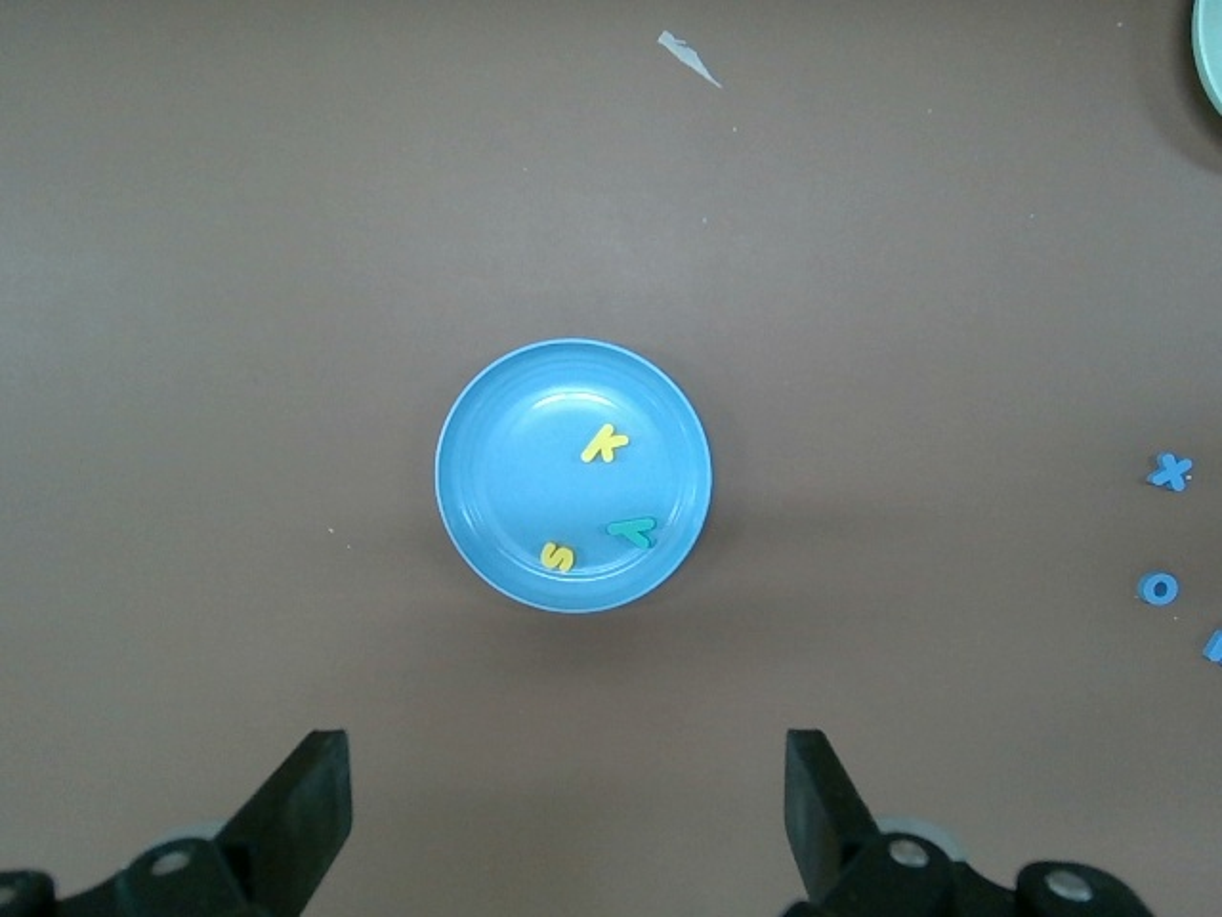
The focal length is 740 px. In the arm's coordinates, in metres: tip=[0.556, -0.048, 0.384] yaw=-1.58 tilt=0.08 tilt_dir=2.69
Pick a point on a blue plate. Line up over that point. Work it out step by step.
Blue plate: at (575, 469)
Spot straight below the gripper: (621, 466)
Error right in the image ≈ -0.034 m
Error up in the image ≈ -0.002 m
Image right, in the arm's axes = (cos(yaw), sin(yaw)) = (cos(-1.58), sin(-1.58)) = (-0.009, -1.000)
Image up, in the arm's axes = (-sin(yaw), cos(yaw)) = (1.000, -0.009)
Move = error right * image right + error up * image up = -0.034 * (-0.009, -1.000) + (-0.002) * (1.000, -0.009) = (-0.002, 0.034) m
New position = tip + move = (0.556, -0.048) + (-0.002, 0.034) = (0.554, -0.014) m
Distance to move = sqrt((-0.002)^2 + 0.034^2) = 0.034 m
Already lined up (within 0.02 m)? 0.034 >= 0.02, so no
